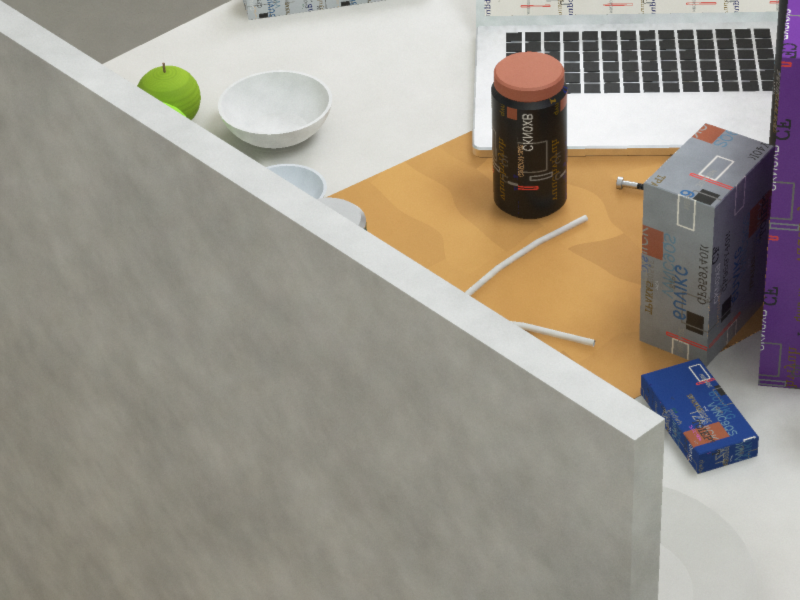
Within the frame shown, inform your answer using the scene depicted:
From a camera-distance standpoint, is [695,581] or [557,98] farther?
[557,98]

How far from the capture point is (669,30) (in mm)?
2232

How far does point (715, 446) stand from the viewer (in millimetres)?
1742

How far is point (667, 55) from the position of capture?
2.20 meters

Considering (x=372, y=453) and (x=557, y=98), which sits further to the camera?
(x=557, y=98)

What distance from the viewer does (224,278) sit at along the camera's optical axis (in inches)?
47.80

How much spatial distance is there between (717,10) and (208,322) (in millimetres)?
1117

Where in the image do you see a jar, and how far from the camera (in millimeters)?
(529,135), 1955 millimeters

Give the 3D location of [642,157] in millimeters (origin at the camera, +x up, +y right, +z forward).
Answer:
(133, 227, 2087)

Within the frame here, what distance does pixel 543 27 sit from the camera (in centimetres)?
224.9

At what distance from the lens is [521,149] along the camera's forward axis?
1.97 m

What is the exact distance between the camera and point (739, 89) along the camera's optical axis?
2.15 m

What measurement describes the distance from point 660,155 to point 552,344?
293 mm

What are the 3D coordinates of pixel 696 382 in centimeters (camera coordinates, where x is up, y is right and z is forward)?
(-6.7, 24.0, 180.2)

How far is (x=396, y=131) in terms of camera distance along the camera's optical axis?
214.0 centimetres

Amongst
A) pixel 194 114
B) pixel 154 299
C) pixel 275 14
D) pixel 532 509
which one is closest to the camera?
pixel 532 509

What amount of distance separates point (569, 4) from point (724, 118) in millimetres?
232

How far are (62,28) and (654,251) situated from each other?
6.102 ft
